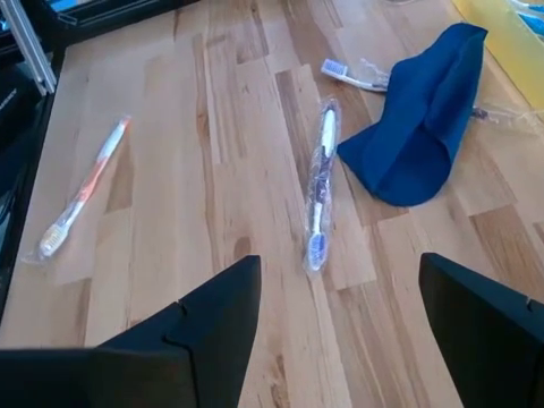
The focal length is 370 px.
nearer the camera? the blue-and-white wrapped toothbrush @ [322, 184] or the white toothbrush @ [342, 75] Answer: blue-and-white wrapped toothbrush
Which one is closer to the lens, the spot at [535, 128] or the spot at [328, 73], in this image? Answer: spot at [535, 128]
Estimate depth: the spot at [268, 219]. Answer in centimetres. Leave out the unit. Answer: 35.2
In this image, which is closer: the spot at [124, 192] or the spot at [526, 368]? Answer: spot at [526, 368]
